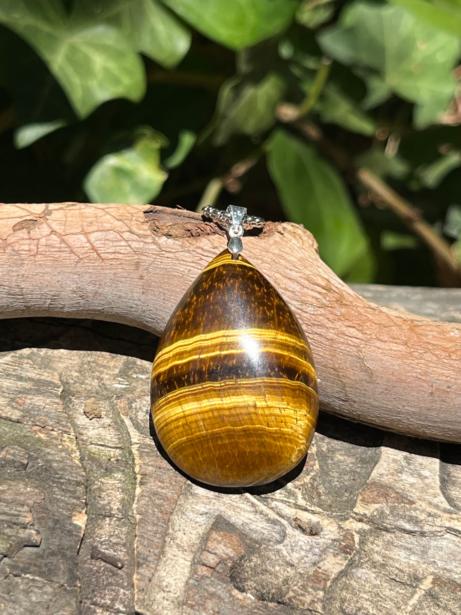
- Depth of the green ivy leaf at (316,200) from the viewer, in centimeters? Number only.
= 24.6
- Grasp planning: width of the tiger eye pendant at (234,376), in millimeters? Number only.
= 30
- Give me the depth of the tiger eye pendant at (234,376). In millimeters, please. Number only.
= 169
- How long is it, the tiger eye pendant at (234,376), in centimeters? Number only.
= 5.3
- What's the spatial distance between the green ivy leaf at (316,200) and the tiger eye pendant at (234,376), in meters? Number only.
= 0.091
